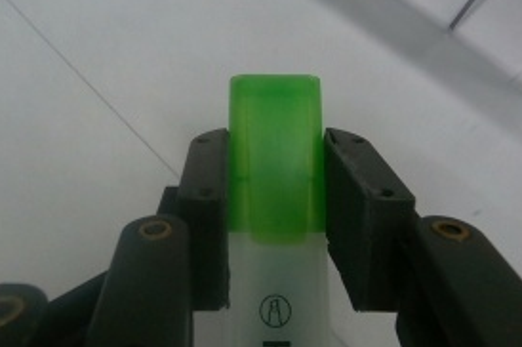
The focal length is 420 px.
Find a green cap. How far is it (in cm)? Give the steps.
Pixel: (275, 107)
Opposite edges: (276, 77), (276, 243)
Apparent span = 243 - 77 = 166 px
True span ~ 3.8 cm
Distance = focal length * true span / apparent span = 420 * 3.8 / 166 = 9.6 cm
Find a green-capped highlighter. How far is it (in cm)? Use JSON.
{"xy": [277, 241], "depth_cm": 8.7}
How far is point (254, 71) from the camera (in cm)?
16.1
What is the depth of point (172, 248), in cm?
6.5
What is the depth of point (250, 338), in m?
0.081
